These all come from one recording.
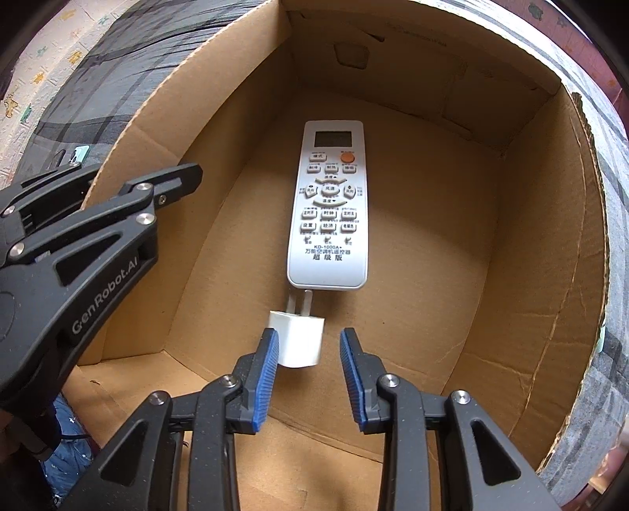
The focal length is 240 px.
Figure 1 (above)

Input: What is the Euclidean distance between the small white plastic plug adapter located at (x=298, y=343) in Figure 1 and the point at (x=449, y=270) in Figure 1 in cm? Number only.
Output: 11
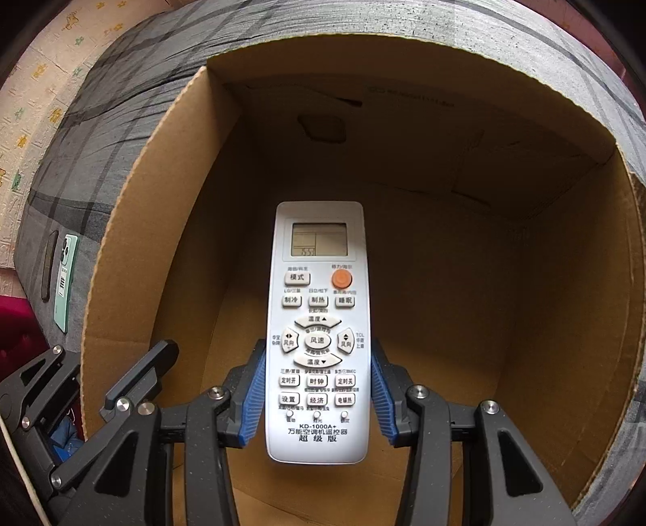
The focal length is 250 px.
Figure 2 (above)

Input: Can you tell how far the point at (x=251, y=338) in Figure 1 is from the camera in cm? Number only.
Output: 16
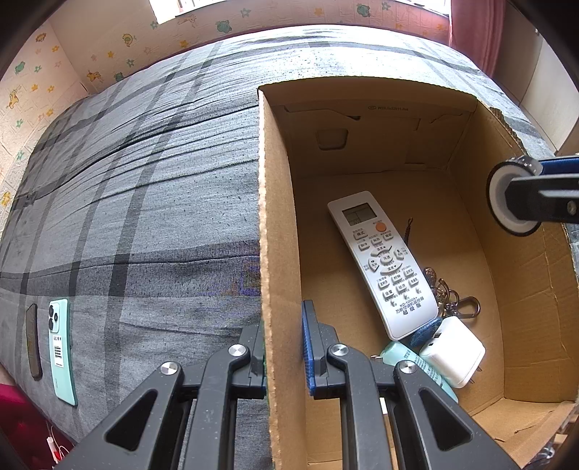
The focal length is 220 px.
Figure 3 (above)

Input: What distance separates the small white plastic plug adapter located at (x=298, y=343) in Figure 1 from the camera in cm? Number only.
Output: 11
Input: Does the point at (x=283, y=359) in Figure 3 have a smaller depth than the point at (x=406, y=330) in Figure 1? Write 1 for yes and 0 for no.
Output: 1
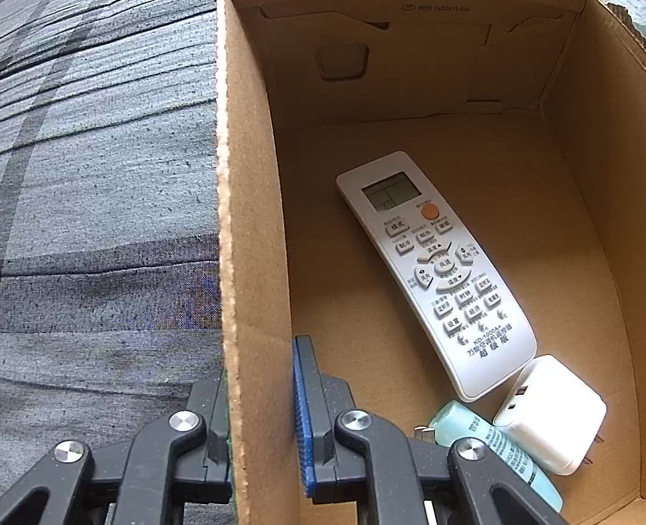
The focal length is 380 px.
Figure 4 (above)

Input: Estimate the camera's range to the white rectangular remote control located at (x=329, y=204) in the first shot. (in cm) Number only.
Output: 14
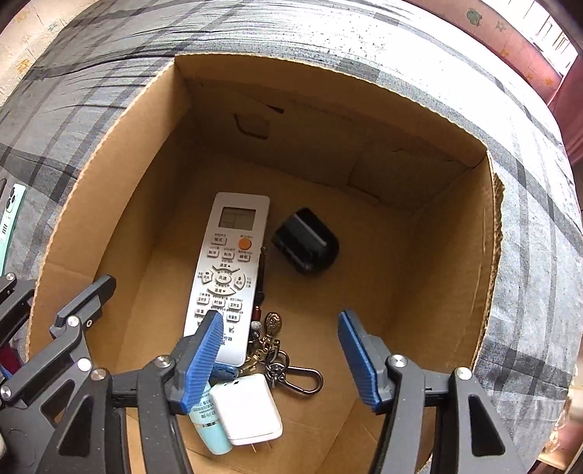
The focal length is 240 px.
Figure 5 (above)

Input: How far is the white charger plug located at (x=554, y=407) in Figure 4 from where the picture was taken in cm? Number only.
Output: 14
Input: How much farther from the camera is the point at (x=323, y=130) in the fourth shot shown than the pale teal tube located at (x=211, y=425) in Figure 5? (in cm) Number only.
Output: 10
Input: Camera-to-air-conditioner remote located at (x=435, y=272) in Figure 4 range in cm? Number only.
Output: 17
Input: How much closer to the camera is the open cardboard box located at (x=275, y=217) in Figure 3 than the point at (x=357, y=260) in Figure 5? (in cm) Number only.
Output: 9
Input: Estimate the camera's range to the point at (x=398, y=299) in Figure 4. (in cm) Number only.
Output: 19
